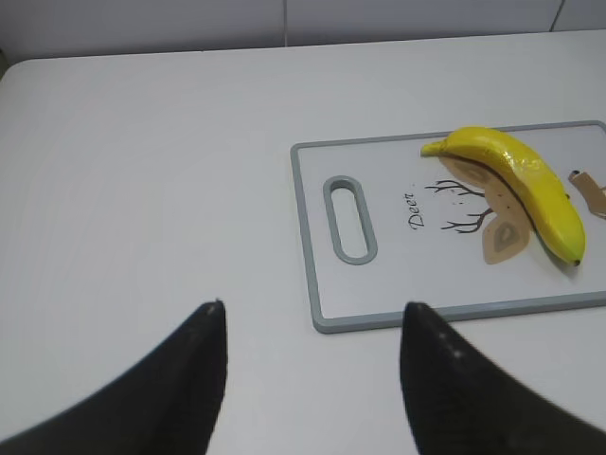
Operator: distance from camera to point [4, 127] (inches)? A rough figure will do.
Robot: 22 inches
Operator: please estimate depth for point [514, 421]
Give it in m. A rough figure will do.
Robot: 0.07 meters
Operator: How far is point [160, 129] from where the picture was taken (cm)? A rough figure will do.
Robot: 55 centimeters
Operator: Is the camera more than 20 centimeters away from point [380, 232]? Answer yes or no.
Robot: yes
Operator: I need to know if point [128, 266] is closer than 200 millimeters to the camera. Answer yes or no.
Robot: no
